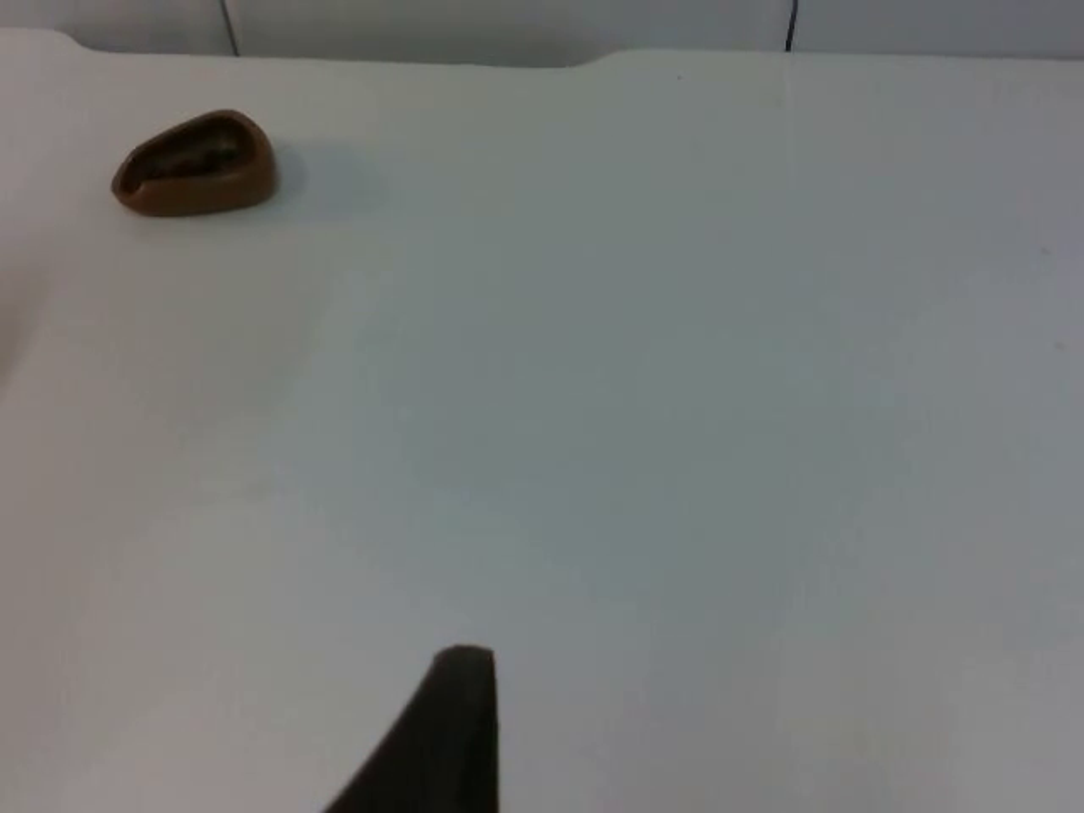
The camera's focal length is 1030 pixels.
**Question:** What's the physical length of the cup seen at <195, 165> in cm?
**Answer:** 9.4

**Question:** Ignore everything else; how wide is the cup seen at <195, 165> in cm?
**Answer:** 5.4

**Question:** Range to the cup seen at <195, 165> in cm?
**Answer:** 61.2

